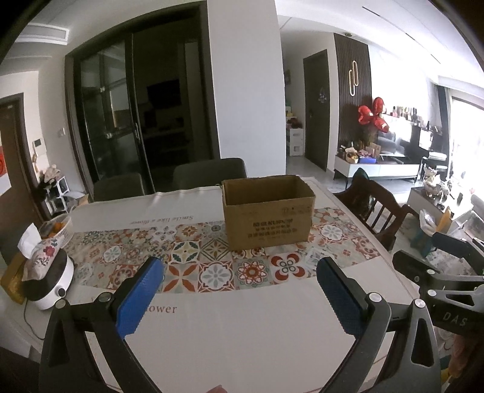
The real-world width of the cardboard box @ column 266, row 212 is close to nine inches.
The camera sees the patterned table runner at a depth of nineteen inches.
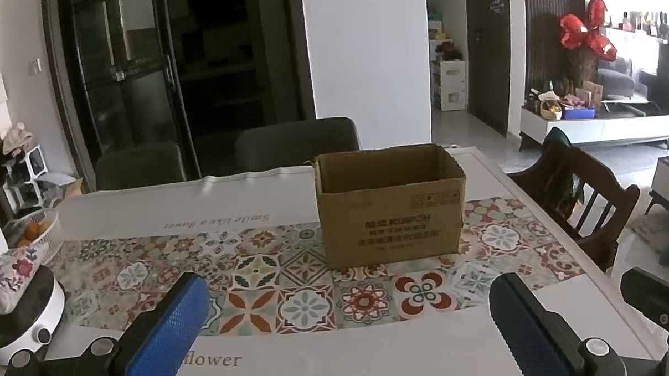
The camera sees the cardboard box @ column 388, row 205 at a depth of twenty inches.
